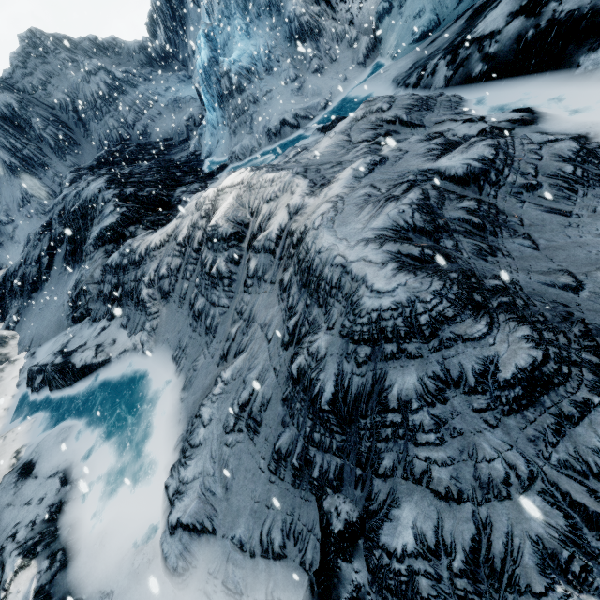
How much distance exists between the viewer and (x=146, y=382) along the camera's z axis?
636cm

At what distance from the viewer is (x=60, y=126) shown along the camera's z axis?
24.4 meters

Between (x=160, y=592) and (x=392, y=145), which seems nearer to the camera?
(x=160, y=592)

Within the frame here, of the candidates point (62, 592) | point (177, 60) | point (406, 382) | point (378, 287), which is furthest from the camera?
point (177, 60)

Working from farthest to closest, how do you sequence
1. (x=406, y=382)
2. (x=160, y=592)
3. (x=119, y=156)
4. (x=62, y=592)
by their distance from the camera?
(x=119, y=156) → (x=62, y=592) → (x=160, y=592) → (x=406, y=382)

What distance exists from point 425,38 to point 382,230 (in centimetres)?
1127

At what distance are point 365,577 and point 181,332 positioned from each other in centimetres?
512

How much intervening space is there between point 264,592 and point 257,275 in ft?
11.9

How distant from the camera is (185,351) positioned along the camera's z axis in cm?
582

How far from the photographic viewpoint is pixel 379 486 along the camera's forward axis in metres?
2.38

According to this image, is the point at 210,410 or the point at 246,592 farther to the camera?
the point at 210,410

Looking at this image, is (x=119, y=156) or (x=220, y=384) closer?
(x=220, y=384)

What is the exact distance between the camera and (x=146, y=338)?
22.6 feet

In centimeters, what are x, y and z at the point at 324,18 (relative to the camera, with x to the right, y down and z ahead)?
(100, -1134, 1208)

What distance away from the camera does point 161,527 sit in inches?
155

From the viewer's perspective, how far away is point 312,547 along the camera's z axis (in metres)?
2.75

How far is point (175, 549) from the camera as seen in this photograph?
349 centimetres

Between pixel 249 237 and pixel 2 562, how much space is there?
6.30 m

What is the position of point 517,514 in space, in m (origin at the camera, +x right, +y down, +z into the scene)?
(1.36, 1.33, 1.87)

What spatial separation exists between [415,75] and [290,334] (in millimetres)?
8954

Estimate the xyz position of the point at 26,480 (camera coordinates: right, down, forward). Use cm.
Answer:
(-534, 353, 587)

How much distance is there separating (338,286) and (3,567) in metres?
6.54

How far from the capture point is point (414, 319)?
2.31 m
